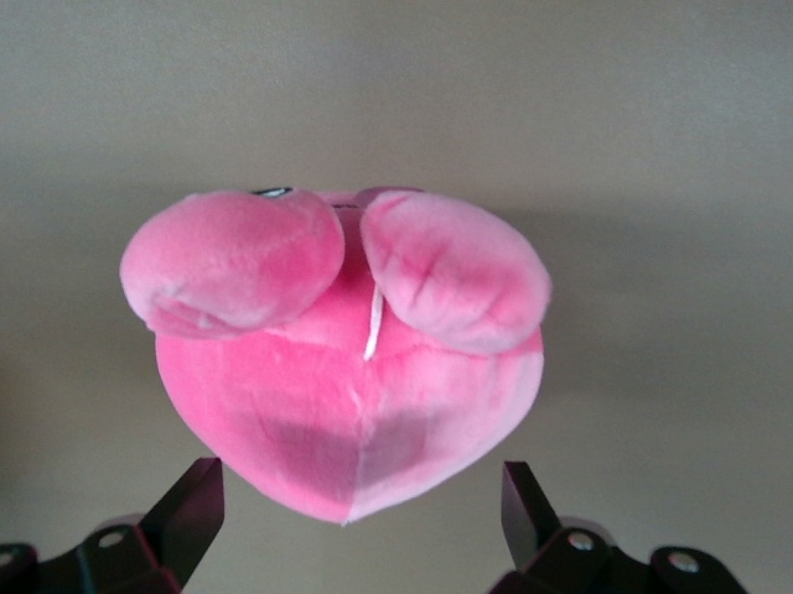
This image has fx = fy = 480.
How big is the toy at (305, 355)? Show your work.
Actual span ~ 15.5 cm
Edge pixels: (157, 357), (541, 353)
Apparent span = sqrt((541 - 157)**2 + (357 - 353)**2) = 384 px
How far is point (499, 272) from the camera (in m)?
0.115
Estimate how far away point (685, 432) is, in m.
0.329
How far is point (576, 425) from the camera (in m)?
0.329
